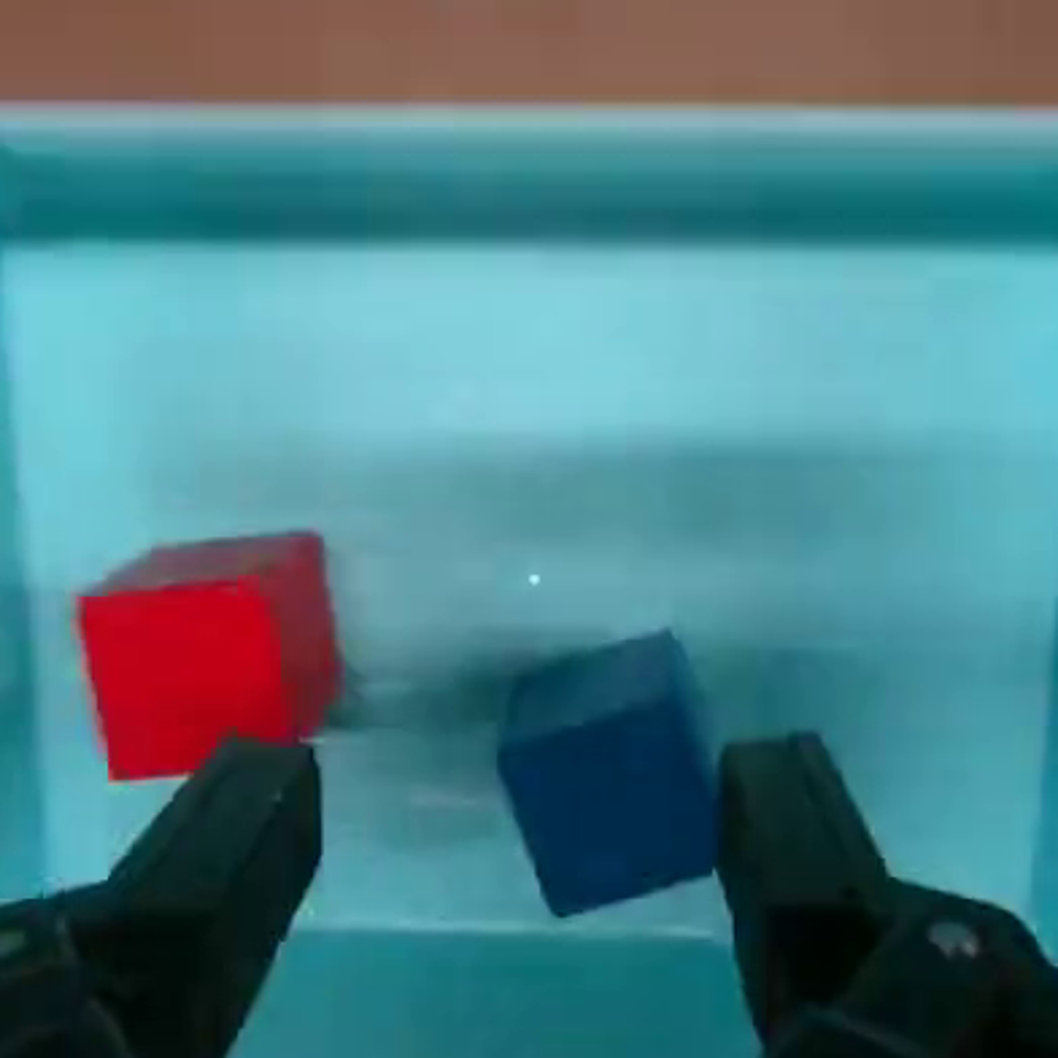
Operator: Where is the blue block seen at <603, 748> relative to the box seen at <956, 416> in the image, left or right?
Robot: left
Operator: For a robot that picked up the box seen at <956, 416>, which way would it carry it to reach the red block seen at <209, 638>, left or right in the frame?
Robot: left
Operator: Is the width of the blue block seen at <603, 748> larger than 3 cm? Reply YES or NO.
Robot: YES
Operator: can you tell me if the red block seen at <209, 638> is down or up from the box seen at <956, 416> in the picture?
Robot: down
